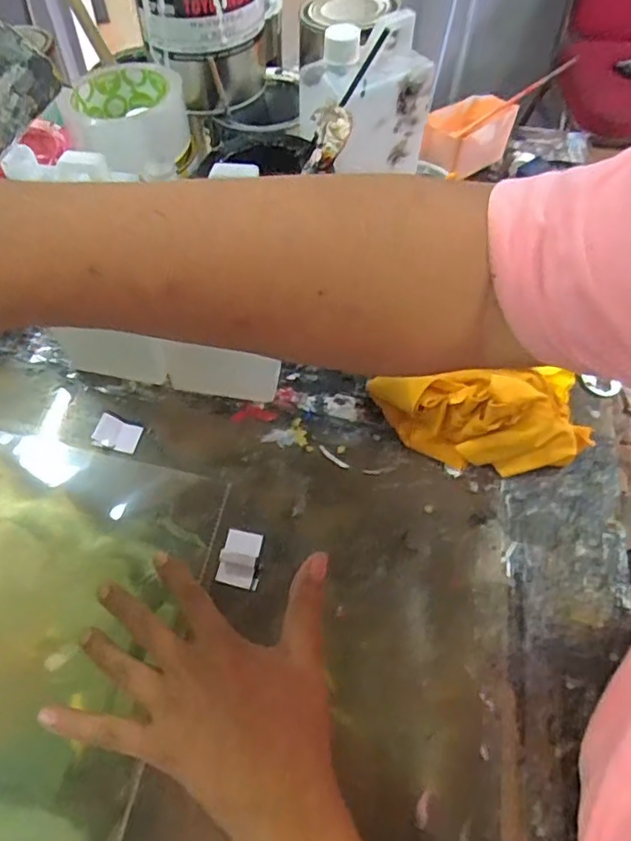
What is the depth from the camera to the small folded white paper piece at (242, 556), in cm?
43.1
